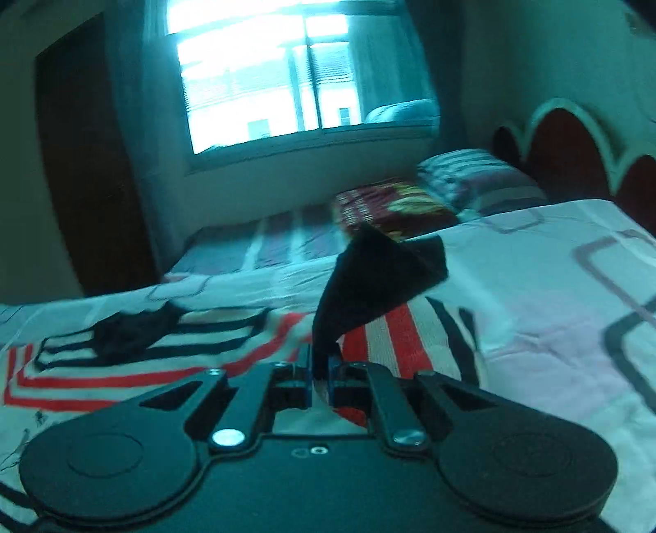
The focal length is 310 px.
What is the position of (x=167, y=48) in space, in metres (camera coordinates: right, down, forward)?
(-0.979, -1.475, 1.329)

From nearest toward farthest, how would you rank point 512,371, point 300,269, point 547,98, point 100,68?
point 512,371 → point 300,269 → point 547,98 → point 100,68

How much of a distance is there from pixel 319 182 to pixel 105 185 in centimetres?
146.1

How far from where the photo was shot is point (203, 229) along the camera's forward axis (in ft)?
5.965

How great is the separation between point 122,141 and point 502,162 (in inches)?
88.02

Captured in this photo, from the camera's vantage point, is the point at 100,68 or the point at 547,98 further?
the point at 100,68

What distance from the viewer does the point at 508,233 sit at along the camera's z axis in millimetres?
412

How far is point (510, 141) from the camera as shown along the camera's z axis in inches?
57.40

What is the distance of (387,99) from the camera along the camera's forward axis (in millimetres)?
2689

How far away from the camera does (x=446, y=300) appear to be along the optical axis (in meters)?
0.317

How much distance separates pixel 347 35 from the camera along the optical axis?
232.5cm

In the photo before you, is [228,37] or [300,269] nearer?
[300,269]

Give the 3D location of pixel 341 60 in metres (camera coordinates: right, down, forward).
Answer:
(0.193, -2.187, 2.460)

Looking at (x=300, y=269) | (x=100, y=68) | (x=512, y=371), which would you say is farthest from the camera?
(x=100, y=68)

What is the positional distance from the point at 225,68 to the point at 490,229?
1.908 metres

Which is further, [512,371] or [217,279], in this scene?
[217,279]

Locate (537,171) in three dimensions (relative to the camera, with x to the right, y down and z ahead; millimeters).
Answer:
(1163, -594, 1281)

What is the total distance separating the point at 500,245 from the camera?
15.41 inches

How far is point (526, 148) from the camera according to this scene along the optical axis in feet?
4.332

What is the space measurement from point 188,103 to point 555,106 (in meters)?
2.094

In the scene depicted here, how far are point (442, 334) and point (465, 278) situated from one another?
0.121 metres

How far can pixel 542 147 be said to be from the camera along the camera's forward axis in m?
1.193

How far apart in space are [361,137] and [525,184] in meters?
1.006
